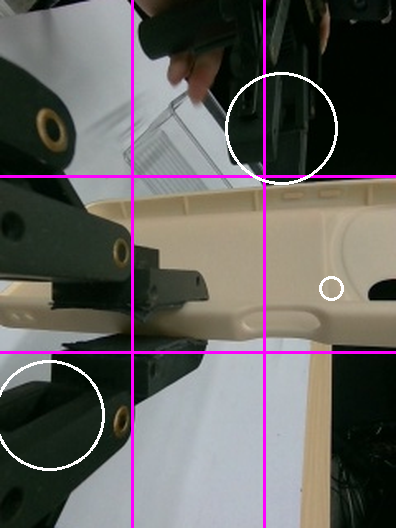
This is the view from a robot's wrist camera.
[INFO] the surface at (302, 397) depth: 43.1 cm
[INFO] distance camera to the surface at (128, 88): 41.5 cm
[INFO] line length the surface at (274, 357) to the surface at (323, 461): 16.5 cm
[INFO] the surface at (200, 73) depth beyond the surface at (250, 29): 7.6 cm
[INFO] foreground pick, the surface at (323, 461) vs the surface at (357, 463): The surface at (323, 461)
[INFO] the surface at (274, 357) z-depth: 41.8 cm
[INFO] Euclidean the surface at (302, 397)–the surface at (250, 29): 39.2 cm
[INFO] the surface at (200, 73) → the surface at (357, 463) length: 193.5 cm
